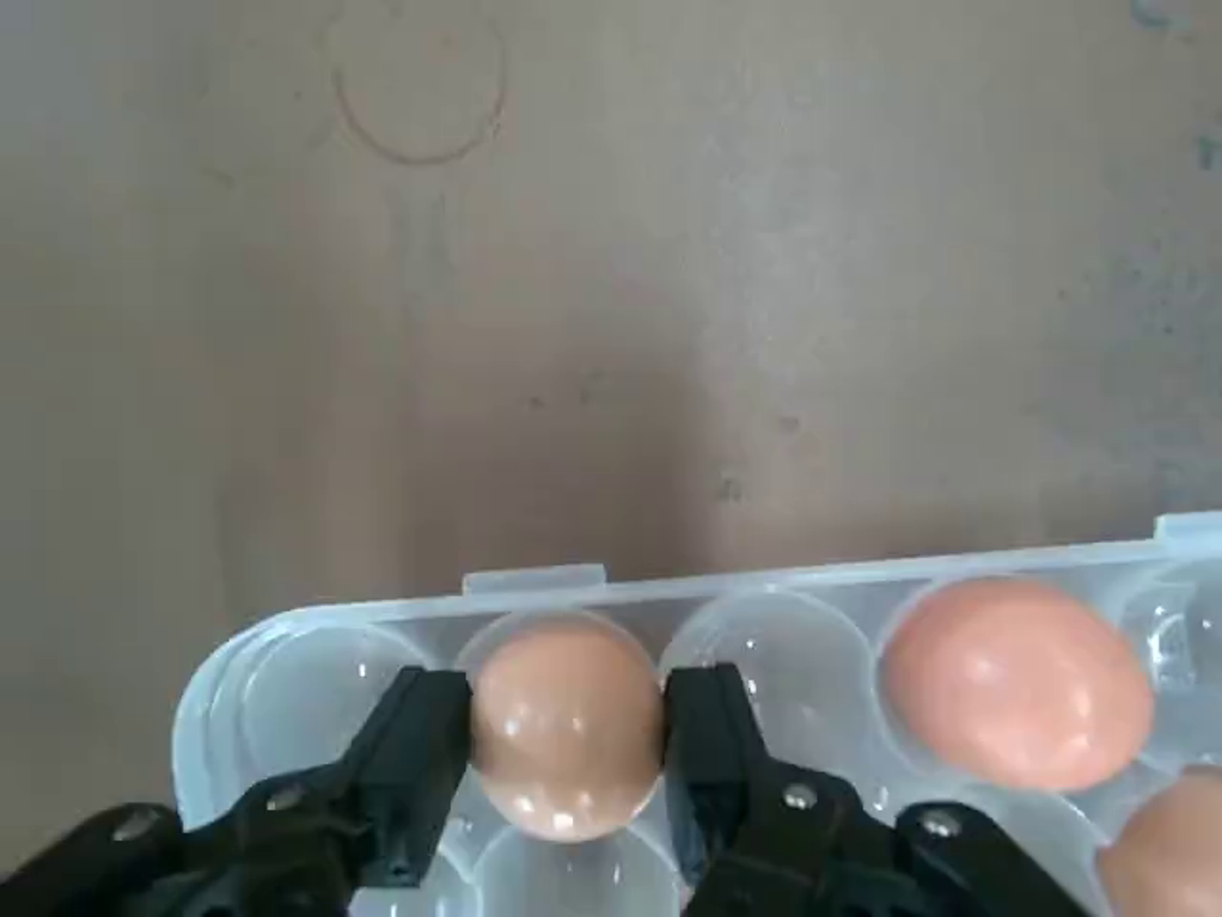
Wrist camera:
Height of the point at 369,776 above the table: 8.8 centimetres
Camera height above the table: 18.6 centimetres
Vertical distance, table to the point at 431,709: 6.9 centimetres
